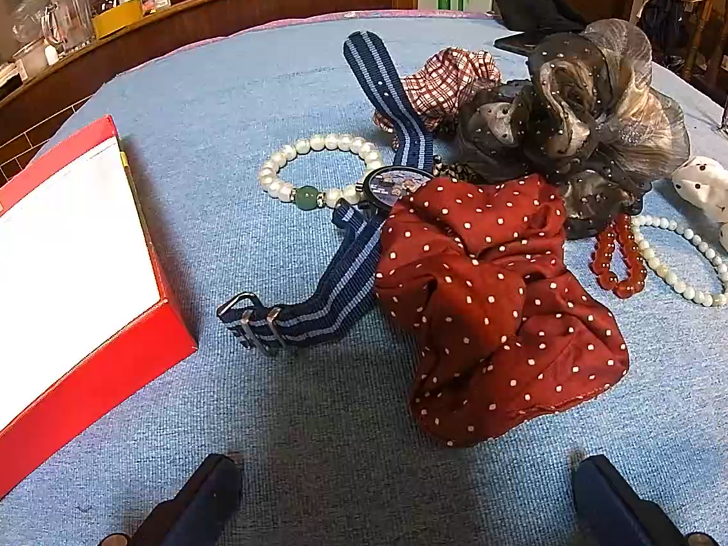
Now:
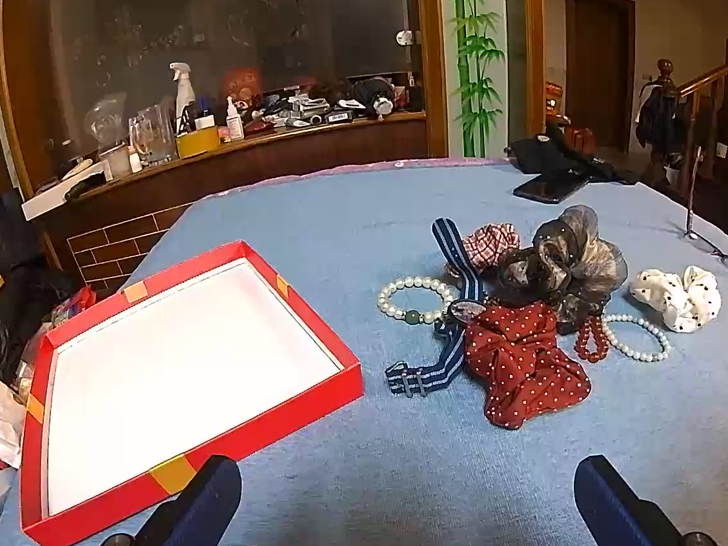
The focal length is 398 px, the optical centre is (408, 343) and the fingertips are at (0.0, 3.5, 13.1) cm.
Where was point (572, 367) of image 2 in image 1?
[598, 319]
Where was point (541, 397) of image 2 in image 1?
[531, 387]
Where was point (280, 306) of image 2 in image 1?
[129, 195]
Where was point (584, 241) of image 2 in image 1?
[624, 80]
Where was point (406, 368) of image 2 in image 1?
[254, 305]
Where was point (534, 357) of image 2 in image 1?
[521, 295]
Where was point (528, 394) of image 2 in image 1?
[505, 385]
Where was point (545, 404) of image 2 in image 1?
[538, 401]
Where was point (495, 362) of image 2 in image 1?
[429, 305]
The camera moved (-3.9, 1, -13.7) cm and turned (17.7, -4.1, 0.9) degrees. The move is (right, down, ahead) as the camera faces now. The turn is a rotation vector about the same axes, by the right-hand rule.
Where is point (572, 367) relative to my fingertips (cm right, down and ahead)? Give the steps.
In image 1: (598, 319)
Lens distortion: significant, but it mostly cancels in the depth
With the camera's turn undone = (598, 319) rotated by (-17.7, 4.1, -0.9) degrees = (641, 442)
Disparity in y = 442 - 367 = 75 px
Pixels from centre = 442 - 343 = 99 px
Depth = (focal length * move down - pixels from centre * move ahead) / disparity = (398 * 1 - 99 * (-13.7)) / 75 = (398 - (-1356.3)) / 75 = 1754.3 / 75 = 23.4 cm
Right of the camera ≈ 10.3 cm
Down from the camera ≈ 1.5 cm
Offset = (right, down, depth) - fingertips = (10.3, 1.5, 23.4) - (0.0, 3.5, 13.1) = (10.3, -2.0, 10.3) cm
If I closed now, would that point be between the fingertips? no
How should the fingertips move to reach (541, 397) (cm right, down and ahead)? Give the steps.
In image 1: (531, 387)
Lens distortion: small
With the camera's turn undone = (531, 387) rotated by (-17.7, 4.1, -0.9) degrees = (578, 521)
Disparity in y = 521 - 397 = 124 px
Pixels from centre = 521 - 343 = 178 px
Depth = (focal length * move down - pixels from centre * move ahead) / disparity = (398 * 1 - 178 * (-13.7)) / 124 = (398 - (-2438.6)) / 124 = 2836.6 / 124 = 22.9 cm
Right of the camera ≈ 8.0 cm
Down from the camera ≈ 3.3 cm
Offset = (right, down, depth) - fingertips = (8.0, 3.3, 22.9) - (0.0, 3.5, 13.1) = (8.0, -0.2, 9.8) cm
If I closed now, would that point be between the fingertips? no
